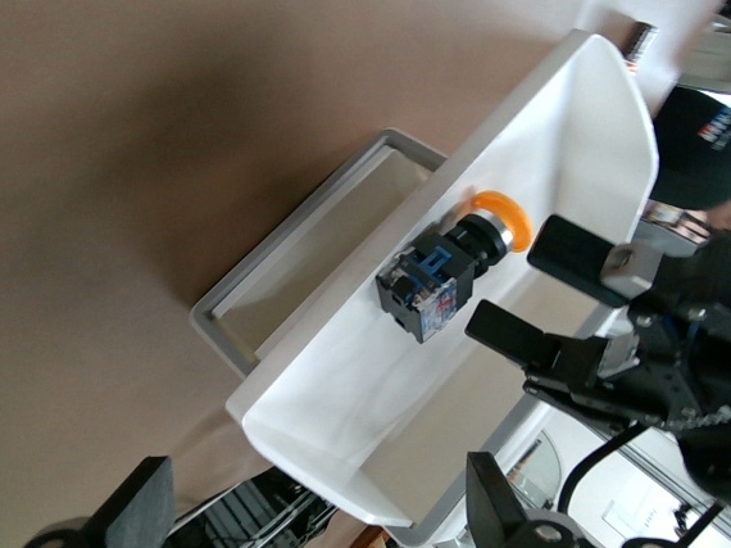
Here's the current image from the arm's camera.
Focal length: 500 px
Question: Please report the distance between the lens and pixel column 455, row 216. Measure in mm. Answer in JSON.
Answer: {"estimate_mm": 258}

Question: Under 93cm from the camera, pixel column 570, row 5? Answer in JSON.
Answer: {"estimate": true}

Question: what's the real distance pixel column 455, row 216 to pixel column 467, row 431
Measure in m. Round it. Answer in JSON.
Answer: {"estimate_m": 0.20}

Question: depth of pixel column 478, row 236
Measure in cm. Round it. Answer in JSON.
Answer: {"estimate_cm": 25}

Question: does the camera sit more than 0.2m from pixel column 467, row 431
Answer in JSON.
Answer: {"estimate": true}

